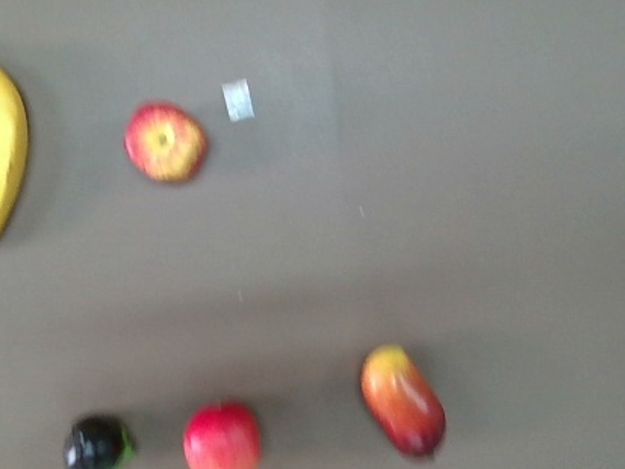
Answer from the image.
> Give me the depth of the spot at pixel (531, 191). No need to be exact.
0.60 metres or so.
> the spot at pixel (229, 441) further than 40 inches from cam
No
